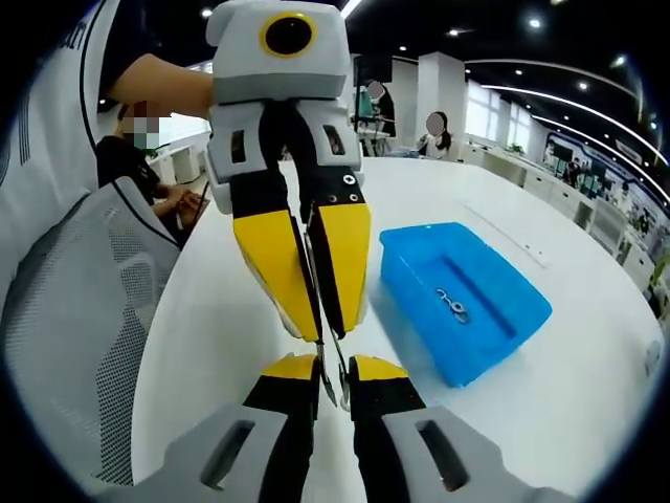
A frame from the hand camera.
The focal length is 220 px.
Looking at this photo, is the surface at (355, 226) or the surface at (356, 66) farther from where the picture was taken? -> the surface at (356, 66)
Which lies at a shorter distance from the camera: the blue container seen at (419, 327) or the surface at (466, 213)? -> the blue container seen at (419, 327)
Depth reading at the white table seen at (209, 313)? -> about 19.5cm
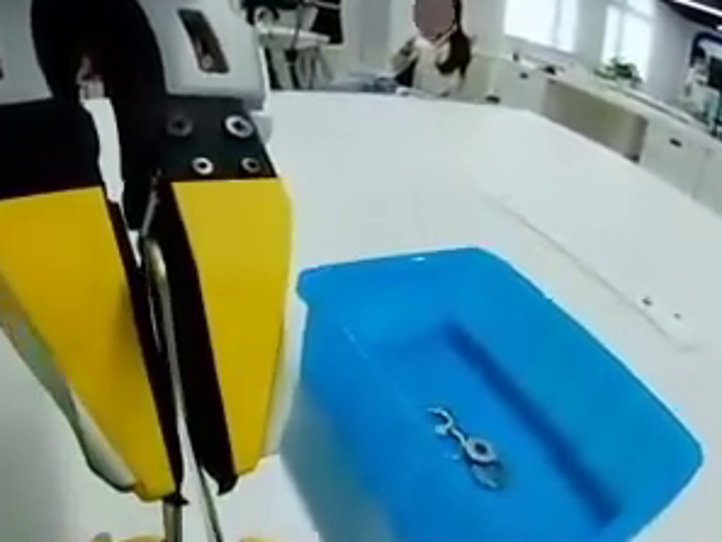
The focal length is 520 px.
Looking at this photo, is the surface at (120, 501) or the surface at (331, 96) farther from where the picture was taken? -> the surface at (331, 96)
Which lies at a shorter distance from the camera: the surface at (528, 74) or the surface at (183, 32)? -> the surface at (183, 32)
Depth reading at the surface at (171, 290)? -> about 7.8cm
